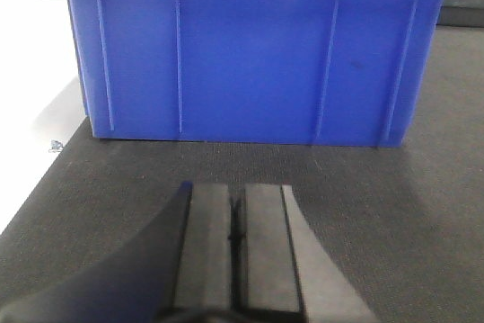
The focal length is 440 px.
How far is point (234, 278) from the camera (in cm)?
8.1
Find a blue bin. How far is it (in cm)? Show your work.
Position in the image: (254, 49)
Opposite edges: (71, 34), (430, 44)
Size in pixels = sqrt((430 - 71)^2 + (44 - 34)^2) = 359 px
Physical size ≈ 32.4 cm
Depth = focal length * physical size / size in pixels = 440 * 32.4 / 359 = 39.7 cm
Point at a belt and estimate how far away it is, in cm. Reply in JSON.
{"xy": [452, 220], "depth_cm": 34.8}
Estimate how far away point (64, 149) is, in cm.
42.2
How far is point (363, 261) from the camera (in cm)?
30.1
